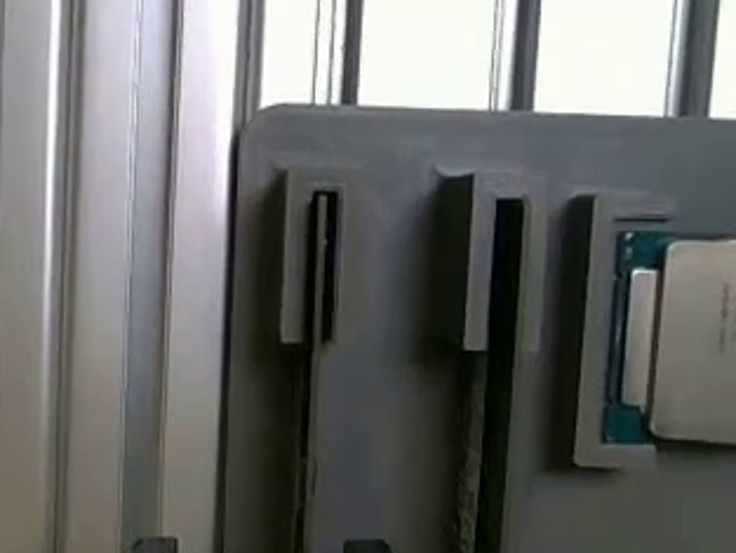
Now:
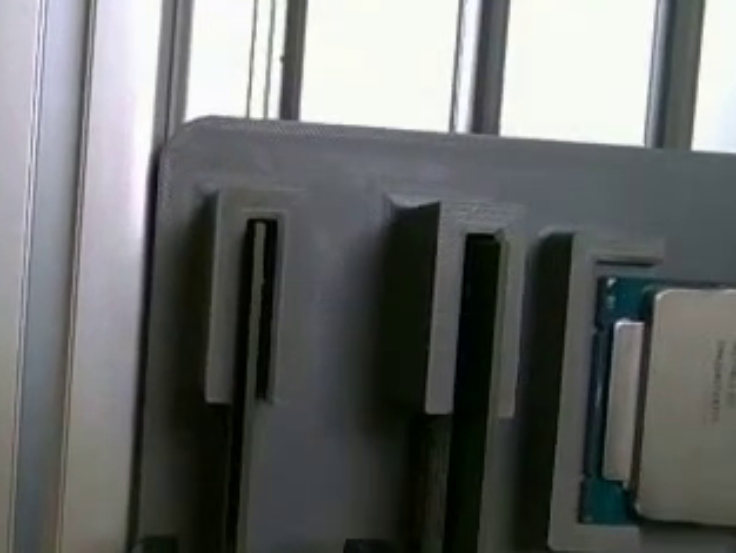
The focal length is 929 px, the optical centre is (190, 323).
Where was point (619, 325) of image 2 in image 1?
[636, 273]
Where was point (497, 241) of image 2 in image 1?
[522, 205]
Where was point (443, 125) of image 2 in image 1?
[483, 101]
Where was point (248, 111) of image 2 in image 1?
[313, 96]
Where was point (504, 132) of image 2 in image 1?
[536, 106]
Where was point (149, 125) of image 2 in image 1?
[229, 113]
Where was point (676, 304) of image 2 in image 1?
[686, 254]
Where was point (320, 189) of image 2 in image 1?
[376, 163]
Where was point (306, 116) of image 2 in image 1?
[363, 99]
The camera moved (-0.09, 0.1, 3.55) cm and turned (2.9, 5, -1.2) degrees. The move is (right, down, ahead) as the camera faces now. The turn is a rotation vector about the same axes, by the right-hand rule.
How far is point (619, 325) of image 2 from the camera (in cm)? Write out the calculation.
In image 1: (636, 273)
Lens distortion: small
With the camera's turn undone = (636, 273) rotated by (-2.9, -5, 1.2) degrees = (540, 329)
Parallax in x = 540 - 619 = -79 px
Pixels from centre = 540 - 190 = 350 px
Depth = (focal length * move right - pixels from centre * move ahead) / parallax = (929 * (-0.09) - 350 * 3.55) / (-79) = (-83.61 - 1242.5) / (-79) = -1326.11 / (-79) = 16.8 cm
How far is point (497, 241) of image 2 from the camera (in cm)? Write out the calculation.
In image 1: (522, 205)
Lens distortion: small
With the camera's turn undone = (522, 205) rotated by (-2.9, -5, 1.2) degrees = (434, 261)
Parallax in x = 434 - 497 = -63 px
Pixels from centre = 434 - 190 = 244 px
Depth = (focal length * move right - pixels from centre * move ahead) / parallax = (929 * (-0.09) - 244 * 3.55) / (-63) = (-83.61 - 866.2) / (-63) = -949.81 / (-63) = 15.1 cm
